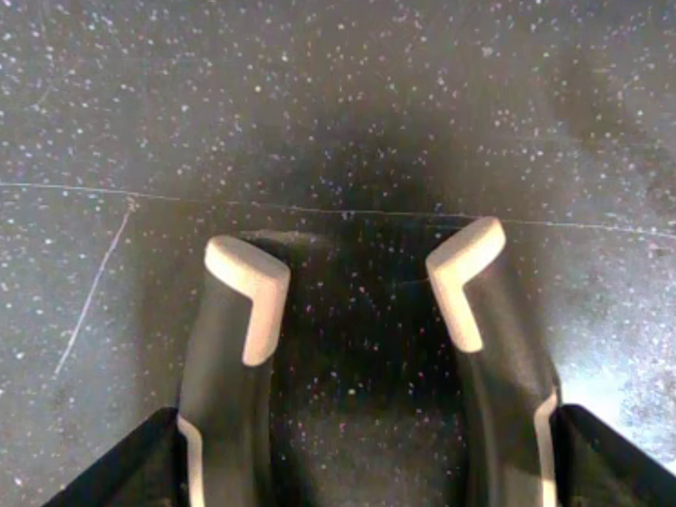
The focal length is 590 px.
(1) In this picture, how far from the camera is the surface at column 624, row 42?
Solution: About 3.6 in.
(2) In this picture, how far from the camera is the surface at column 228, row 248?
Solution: About 3.7 in.
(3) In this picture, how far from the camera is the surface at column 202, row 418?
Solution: About 3.4 in.
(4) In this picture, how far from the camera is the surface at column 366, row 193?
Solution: About 3.8 in.
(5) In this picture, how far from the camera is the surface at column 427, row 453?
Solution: About 3.9 in.
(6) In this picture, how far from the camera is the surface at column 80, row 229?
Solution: About 3.8 in.
